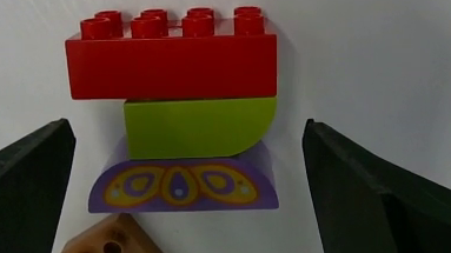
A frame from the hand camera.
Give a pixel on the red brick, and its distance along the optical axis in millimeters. (172, 59), 139 mm
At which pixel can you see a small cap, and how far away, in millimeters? Can't see any small cap
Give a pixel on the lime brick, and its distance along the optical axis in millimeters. (198, 126), 144 mm
